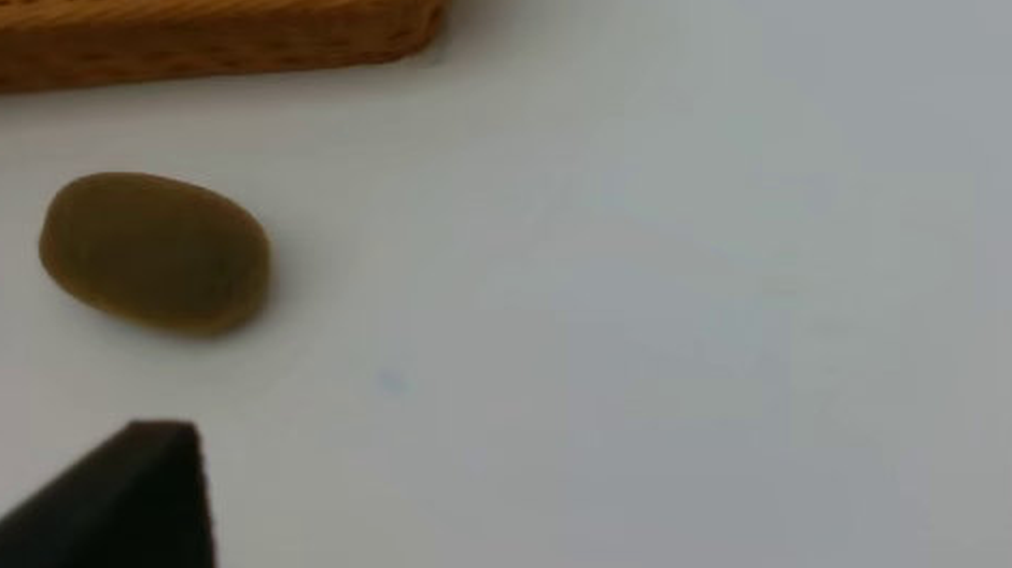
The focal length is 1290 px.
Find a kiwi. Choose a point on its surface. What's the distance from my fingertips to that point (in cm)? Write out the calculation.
Where the fingertips would meet: at (671, 479), depth ≈ 12.0 cm
Kiwi: at (153, 250), depth ≈ 43.0 cm
Forward = object depth − fingertip depth = 43.0 − 12.0 = 31.0 cm
Right of the fingertips ≈ -15.8 cm
Down from the fingertips ≈ 0.3 cm
Total distance = √(forward² + right² + down²) = √(31.0² + (-15.8)² + 0.3²) = 34.8 cm
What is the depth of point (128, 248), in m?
0.430
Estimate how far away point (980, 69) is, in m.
0.523
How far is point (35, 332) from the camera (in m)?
0.464
